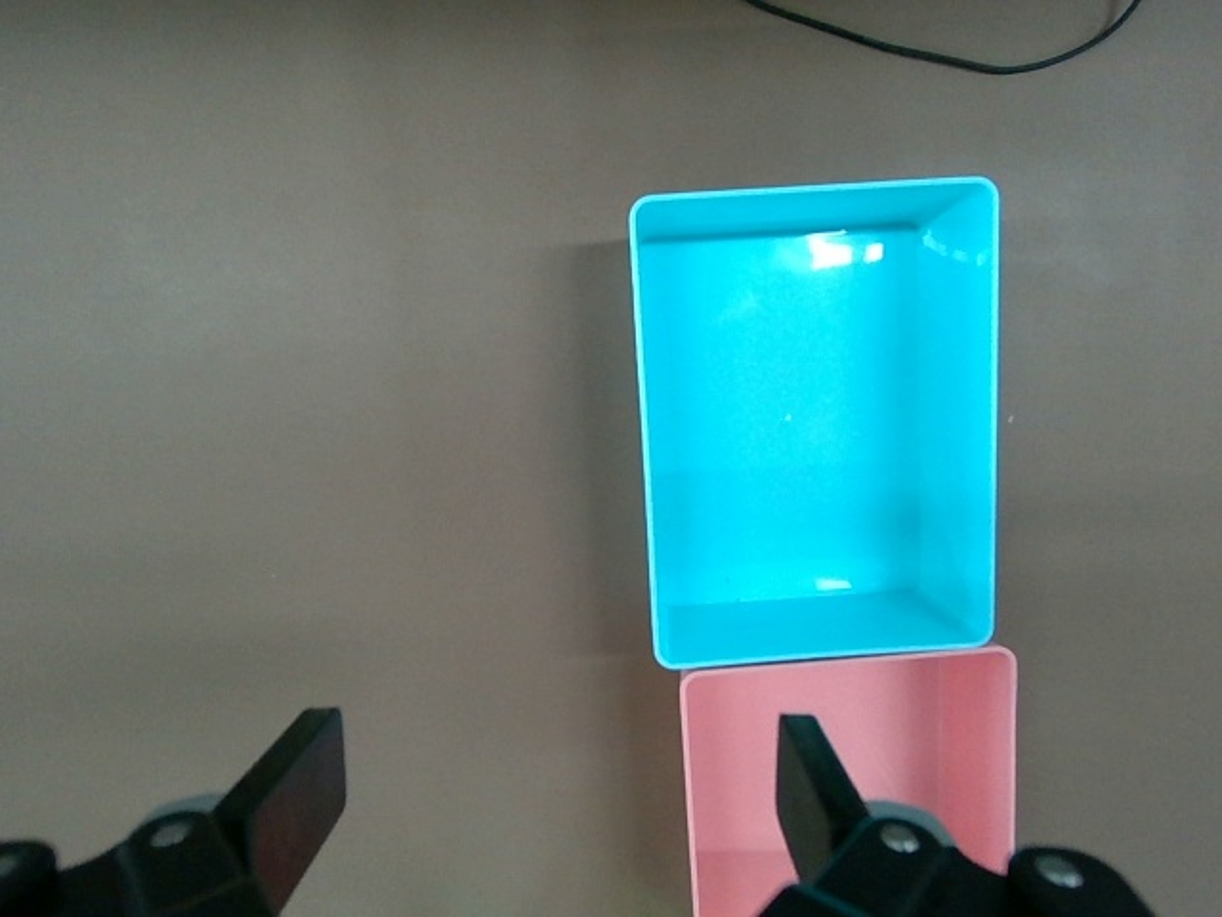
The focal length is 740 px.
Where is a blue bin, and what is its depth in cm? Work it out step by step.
Pixel: (816, 323)
Edge pixels: (645, 433), (996, 413)
Apparent size = sqrt((996 - 645)^2 + (433 - 413)^2) = 352 px
Actual size ≈ 25.2 cm
Depth = focal length * actual size / apparent size = 740 * 25.2 / 352 = 53.0 cm
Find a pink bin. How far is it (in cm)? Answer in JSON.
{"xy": [919, 726], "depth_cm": 62.5}
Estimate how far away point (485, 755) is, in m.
0.623
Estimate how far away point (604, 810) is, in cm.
63.1
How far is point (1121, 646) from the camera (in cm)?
62.2
